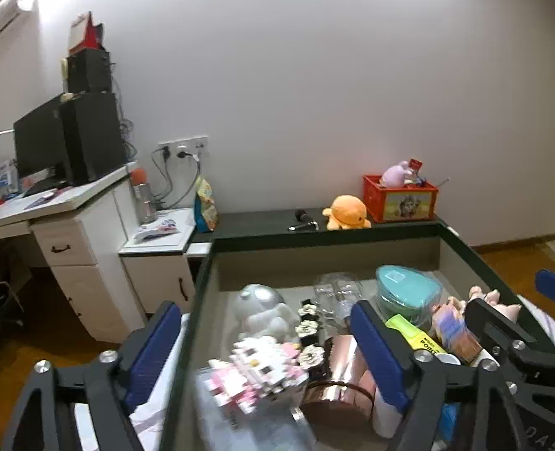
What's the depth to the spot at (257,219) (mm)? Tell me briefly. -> The camera is separated from the spot at (257,219) by 1169 mm.
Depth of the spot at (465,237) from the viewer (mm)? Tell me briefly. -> The distance from the camera to the spot at (465,237) is 1411 mm.
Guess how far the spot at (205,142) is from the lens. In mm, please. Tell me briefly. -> From the lens, the spot at (205,142) is about 1112 mm away.
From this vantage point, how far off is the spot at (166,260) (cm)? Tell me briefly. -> Along the camera's viewing axis, the spot at (166,260) is 91.8 cm out.
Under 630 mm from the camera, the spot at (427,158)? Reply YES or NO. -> NO.
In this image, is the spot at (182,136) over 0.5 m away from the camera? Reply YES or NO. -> YES.
